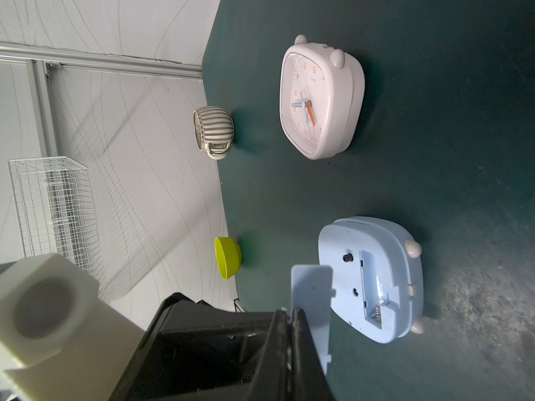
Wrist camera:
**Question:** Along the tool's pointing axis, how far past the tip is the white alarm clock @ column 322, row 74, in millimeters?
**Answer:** About 146 mm.

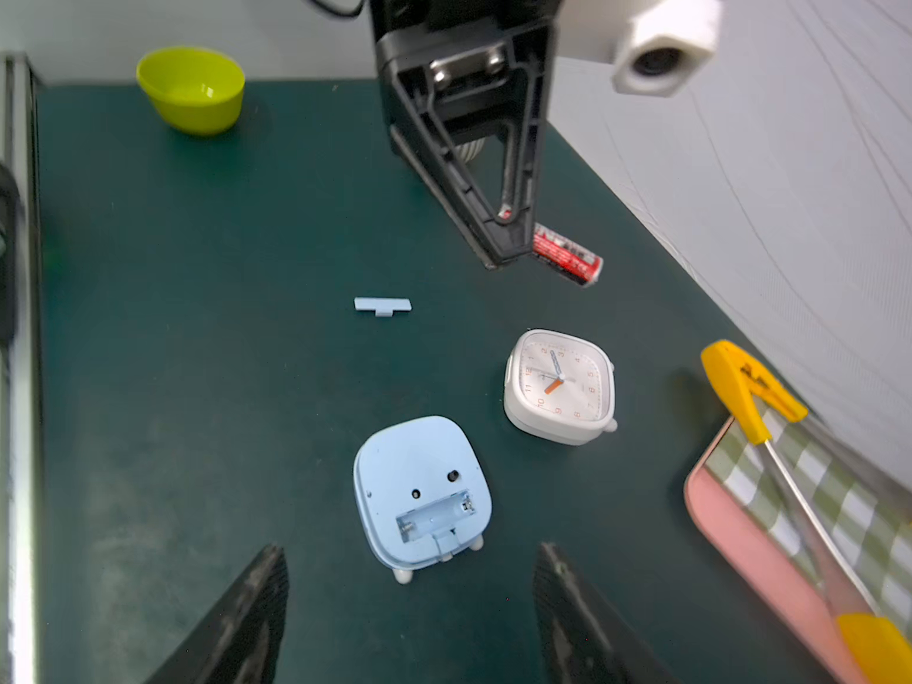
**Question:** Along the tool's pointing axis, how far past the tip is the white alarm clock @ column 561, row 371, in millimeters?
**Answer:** About 266 mm.

